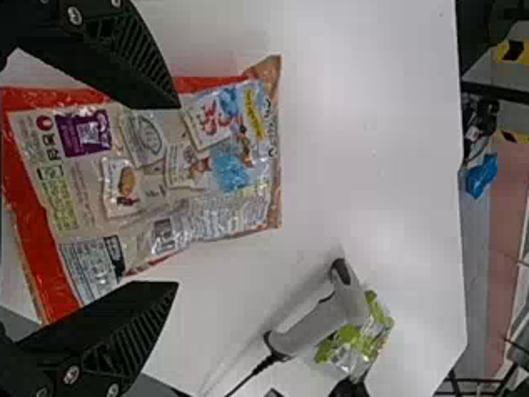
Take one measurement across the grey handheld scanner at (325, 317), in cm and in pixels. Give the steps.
Physical size ≈ 14.2 cm
Edge pixels: (285, 359), (359, 282)
Apparent size = √((359 - 285)² + (359 - 282)²) = 107 px
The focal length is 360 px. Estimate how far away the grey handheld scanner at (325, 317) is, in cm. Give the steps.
Depth = focal length · physical size / apparent size = 360 · 14.2 / 107 = 47.8 cm
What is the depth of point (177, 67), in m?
0.288
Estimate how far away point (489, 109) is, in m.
2.330
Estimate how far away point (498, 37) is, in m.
2.120
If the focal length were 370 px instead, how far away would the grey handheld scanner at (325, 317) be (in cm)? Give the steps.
Depth = focal length · physical size / apparent size = 370 · 14.2 / 107 = 49.1 cm
